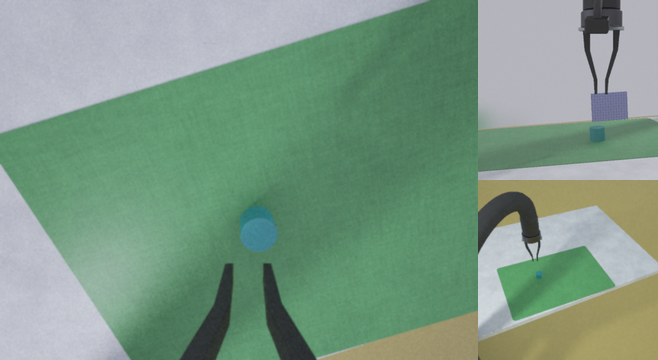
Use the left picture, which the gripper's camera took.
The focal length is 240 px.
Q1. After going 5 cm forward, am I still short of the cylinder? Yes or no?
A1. Yes.

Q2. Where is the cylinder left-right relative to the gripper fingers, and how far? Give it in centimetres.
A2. Just about 0.8 cm to the right.

